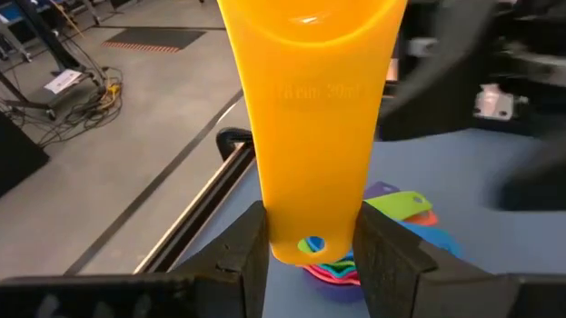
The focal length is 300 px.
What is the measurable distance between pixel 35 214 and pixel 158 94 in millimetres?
1257

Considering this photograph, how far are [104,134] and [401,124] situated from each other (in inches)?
102.37

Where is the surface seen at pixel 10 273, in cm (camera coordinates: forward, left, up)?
(151.9, 142.3, -59.6)

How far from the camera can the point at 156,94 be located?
2547 millimetres

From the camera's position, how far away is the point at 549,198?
0.255 ft

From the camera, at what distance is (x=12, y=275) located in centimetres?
150.0

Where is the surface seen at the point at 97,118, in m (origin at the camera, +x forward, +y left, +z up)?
(2.465, 1.560, 0.340)

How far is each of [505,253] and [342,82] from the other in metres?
0.323

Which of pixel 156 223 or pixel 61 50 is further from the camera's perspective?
pixel 61 50

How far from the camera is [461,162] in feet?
1.250

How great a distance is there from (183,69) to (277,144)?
298.4cm

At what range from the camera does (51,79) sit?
292.6 cm

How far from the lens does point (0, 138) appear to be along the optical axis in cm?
190.8

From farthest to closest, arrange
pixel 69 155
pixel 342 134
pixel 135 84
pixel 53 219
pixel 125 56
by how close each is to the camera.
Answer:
1. pixel 125 56
2. pixel 135 84
3. pixel 69 155
4. pixel 53 219
5. pixel 342 134

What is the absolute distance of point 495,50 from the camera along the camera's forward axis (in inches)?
4.82

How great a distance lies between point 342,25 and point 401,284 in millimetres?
62

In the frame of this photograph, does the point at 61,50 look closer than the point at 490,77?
No

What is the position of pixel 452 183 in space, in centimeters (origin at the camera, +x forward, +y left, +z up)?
(36.2, -21.0, -3.0)

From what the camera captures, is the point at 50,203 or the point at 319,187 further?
the point at 50,203

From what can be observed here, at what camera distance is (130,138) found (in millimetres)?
2162

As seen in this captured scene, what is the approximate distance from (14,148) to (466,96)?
104.52 inches

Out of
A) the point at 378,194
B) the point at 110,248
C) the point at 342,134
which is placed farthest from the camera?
the point at 110,248

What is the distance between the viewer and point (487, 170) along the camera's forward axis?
36.5cm
